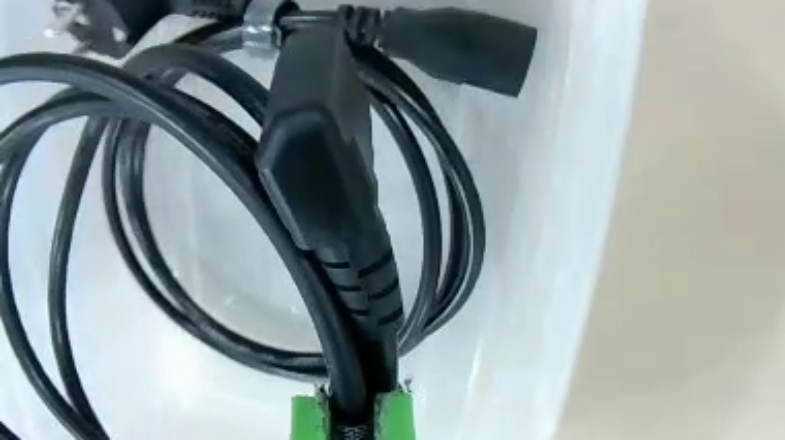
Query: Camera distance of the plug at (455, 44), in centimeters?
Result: Approx. 21.7 centimeters
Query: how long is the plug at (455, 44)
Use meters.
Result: Approx. 0.047 meters
